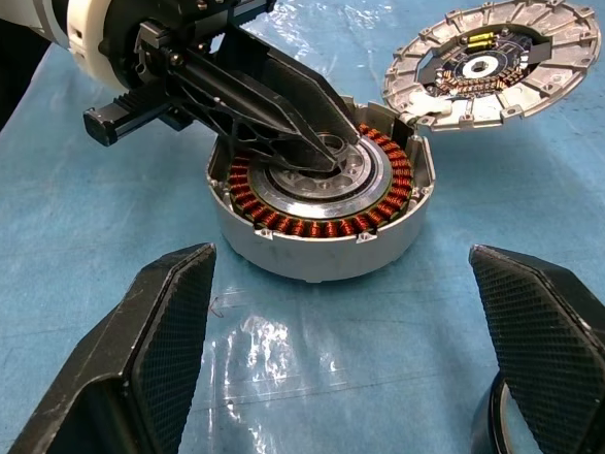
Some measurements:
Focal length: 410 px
Q: Need the farther of the spot at 549,265 and the spot at 109,195 from the camera.
[a] the spot at 549,265 [b] the spot at 109,195
A: b
Q: From the camera's point of view, which is nearer: the spot at 549,328 or the spot at 493,7?
[a] the spot at 493,7 [b] the spot at 549,328
A: b
Q: Tell me the distance from the camera to the spot at 181,121.
[a] 0.085 m [b] 0.172 m
A: b
Q: How far into the scene is the spot at 167,351, counting from the camera?
[a] 0.032 m [b] 0.069 m [c] 0.014 m [d] 0.007 m
A: b
Q: What's the camera depth reading for the spot at 224,130?
[a] 0.151 m [b] 0.087 m
A: a
Q: Calculate the distance from the spot at 549,328 to the spot at 224,130.
[a] 0.634 m [b] 0.210 m [c] 0.121 m [d] 0.365 m
A: c
